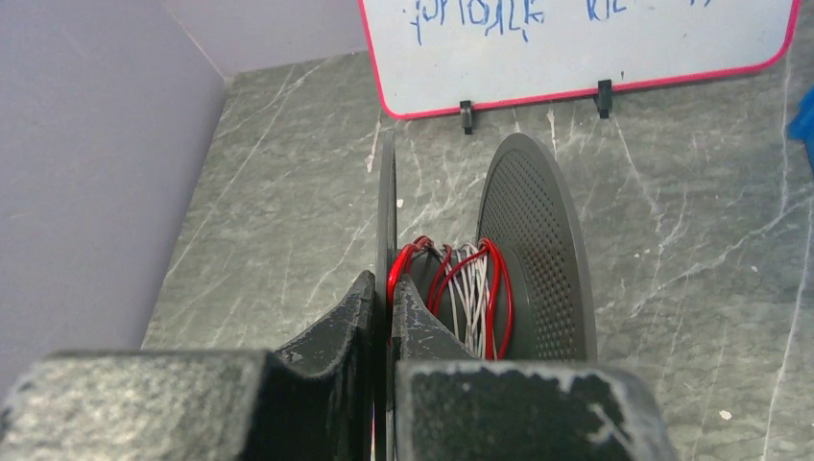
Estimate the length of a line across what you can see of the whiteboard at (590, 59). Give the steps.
Actual size ≈ 41.8 cm
Endpoints: (371, 59), (778, 59)
Size in the image = 778 - 371 = 407 px
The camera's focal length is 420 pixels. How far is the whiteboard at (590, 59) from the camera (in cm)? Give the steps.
Distance = focal length × actual size / size in the image = 420 × 41.8 / 407 = 43.1 cm
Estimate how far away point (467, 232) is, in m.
0.459
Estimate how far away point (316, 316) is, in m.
0.469
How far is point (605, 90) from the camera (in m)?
0.439
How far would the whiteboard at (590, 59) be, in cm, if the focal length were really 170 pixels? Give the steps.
Distance = focal length × actual size / size in the image = 170 × 41.8 / 407 = 17.5 cm
